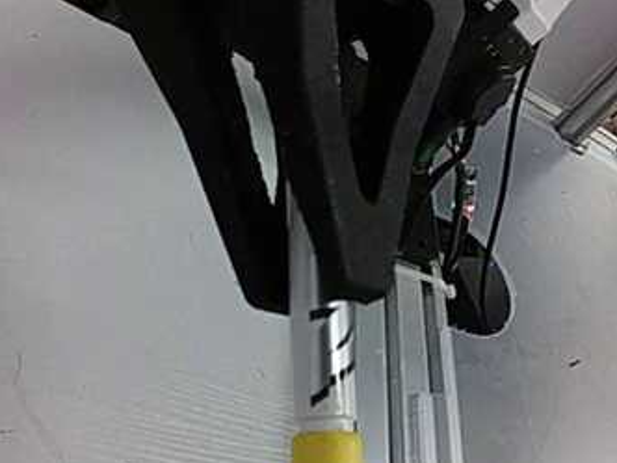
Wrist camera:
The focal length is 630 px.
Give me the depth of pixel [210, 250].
It's about 36 cm away.

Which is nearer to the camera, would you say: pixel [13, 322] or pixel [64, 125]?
Pixel [13, 322].

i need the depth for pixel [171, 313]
About 32 cm.

